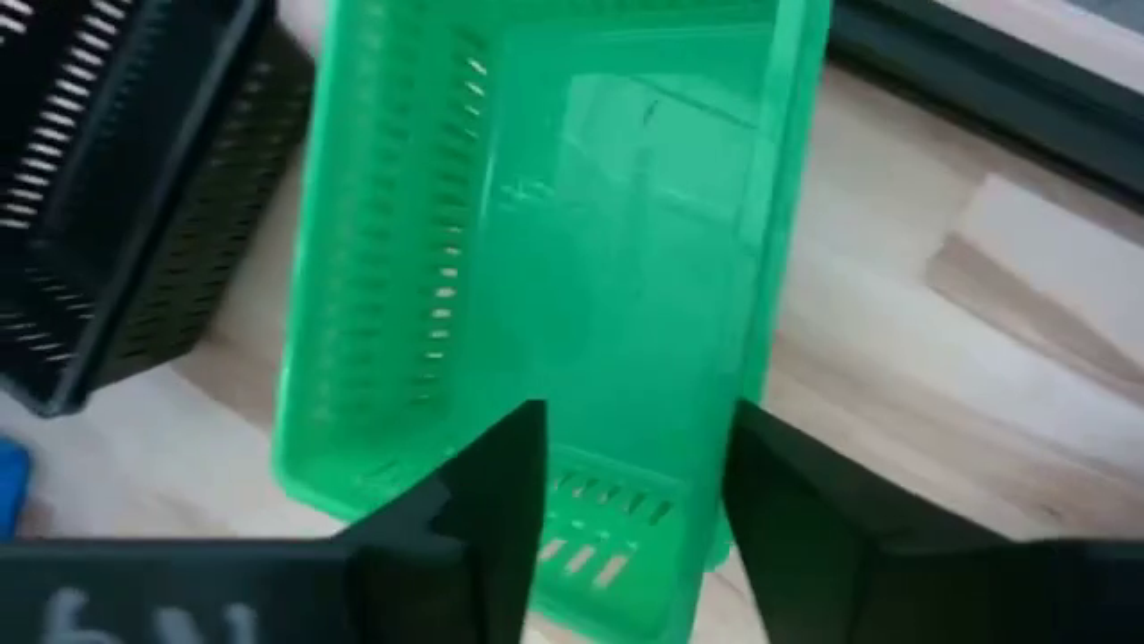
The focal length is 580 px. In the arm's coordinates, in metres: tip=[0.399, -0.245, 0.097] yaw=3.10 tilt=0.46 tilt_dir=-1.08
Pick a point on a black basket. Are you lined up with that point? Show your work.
Black basket: pixel (156, 101)
Going straight down, the gripper lands at: (669, 393)
Offset right in the image ~ -0.222 m
Offset up in the image ~ 0.118 m
Image right, in the arm's axes = (cos(yaw), sin(yaw)) = (cos(3.10), sin(3.10)) = (-0.999, 0.042)
Image up, in the arm's axes = (-sin(yaw), cos(yaw)) = (-0.042, -0.999)
Move = offset right * image right + offset up * image up = -0.222 * (-0.999, 0.042) + 0.118 * (-0.042, -0.999) = (0.217, -0.127) m
Goal = tip + move = (0.399, -0.245) + (0.217, -0.127) = (0.616, -0.372) m
Distance to move = sqrt(0.217**2 + (-0.127)**2) = 0.251 m
Lined up (within 0.02 m)? 0.251 >= 0.02, so no
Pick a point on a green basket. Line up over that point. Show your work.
Green basket: pixel (555, 169)
Going straight down, the gripper lands at: (669, 393)
Offset right in the image ~ -0.036 m
Offset up in the image ~ 0.070 m
Image right, in the arm's axes = (cos(yaw), sin(yaw)) = (cos(3.10), sin(3.10)) = (-0.999, 0.042)
Image up, in the arm's axes = (-sin(yaw), cos(yaw)) = (-0.042, -0.999)
Move = offset right * image right + offset up * image up = -0.036 * (-0.999, 0.042) + 0.070 * (-0.042, -0.999) = (0.033, -0.071) m
Goal = tip + move = (0.399, -0.245) + (0.033, -0.071) = (0.432, -0.316) m
Distance to move = sqrt(0.033**2 + (-0.071)**2) = 0.078 m
Lined up before moving (within 0.02 m)? 0.078 >= 0.02, so no
